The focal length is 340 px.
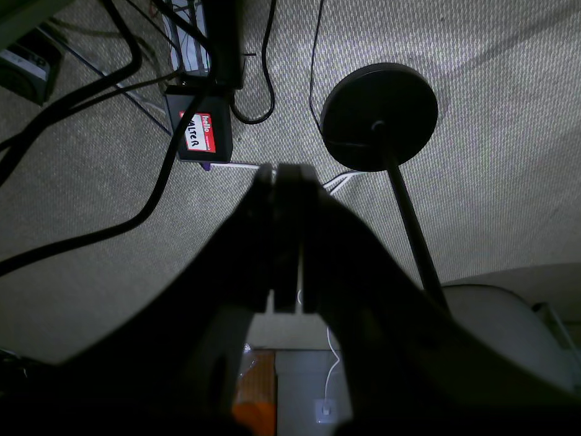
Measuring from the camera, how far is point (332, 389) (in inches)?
49.17

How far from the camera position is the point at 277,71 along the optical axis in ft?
1.912

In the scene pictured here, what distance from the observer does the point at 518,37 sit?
541 mm

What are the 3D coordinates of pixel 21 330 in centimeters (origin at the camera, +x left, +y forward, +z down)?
(98.9, 124.1, 41.5)

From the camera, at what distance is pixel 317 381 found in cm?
126.4

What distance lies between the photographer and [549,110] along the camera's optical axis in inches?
24.81

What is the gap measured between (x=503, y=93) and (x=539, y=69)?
2.39 inches

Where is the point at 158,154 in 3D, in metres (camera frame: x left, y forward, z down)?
(0.279, 0.721, -0.135)

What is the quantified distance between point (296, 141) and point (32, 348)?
1.397 m

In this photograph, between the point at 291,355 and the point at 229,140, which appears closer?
the point at 229,140

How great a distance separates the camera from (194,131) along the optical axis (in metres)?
0.579

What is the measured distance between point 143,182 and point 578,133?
914 millimetres

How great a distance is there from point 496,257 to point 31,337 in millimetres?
1629

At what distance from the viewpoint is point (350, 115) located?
23.93 inches

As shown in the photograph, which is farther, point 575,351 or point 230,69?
point 575,351

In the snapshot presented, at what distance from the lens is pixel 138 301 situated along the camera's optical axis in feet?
3.626

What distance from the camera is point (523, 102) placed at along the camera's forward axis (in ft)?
2.028

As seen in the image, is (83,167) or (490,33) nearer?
(490,33)

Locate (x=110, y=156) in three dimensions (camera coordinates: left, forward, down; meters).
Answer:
(0.383, 0.726, -0.131)

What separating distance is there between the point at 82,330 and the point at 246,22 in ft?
4.000

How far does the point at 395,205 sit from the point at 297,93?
1.184 feet

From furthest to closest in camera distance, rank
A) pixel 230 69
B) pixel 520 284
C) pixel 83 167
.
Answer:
pixel 520 284, pixel 83 167, pixel 230 69

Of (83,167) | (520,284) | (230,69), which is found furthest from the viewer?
(520,284)
